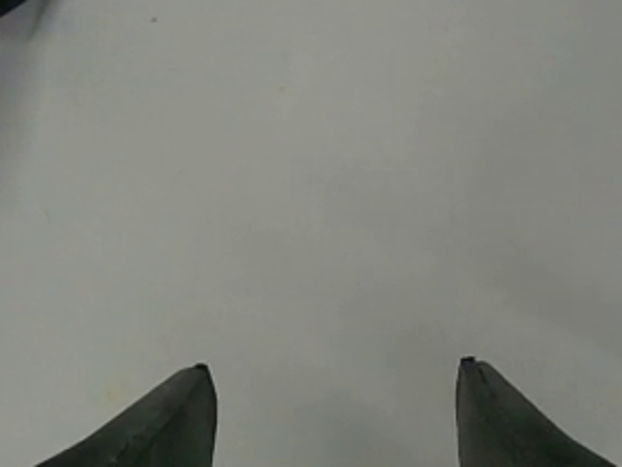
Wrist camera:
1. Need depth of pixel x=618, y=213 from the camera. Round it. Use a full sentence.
The distance between the lens and pixel x=618, y=213 is 21cm.
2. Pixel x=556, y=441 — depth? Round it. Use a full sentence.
From where the picture was taken, pixel x=556, y=441 is about 10cm away.
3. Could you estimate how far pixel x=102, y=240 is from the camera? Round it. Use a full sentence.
Pixel x=102, y=240 has a depth from the camera of 29cm.
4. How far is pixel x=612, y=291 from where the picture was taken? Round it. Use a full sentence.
Pixel x=612, y=291 is at a depth of 21cm.
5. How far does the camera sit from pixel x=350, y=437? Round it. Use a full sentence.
From the lens, pixel x=350, y=437 is about 25cm away.
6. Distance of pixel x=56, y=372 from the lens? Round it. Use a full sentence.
The depth of pixel x=56, y=372 is 30cm.
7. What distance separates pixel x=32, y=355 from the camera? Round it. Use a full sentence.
From the lens, pixel x=32, y=355 is about 31cm away.
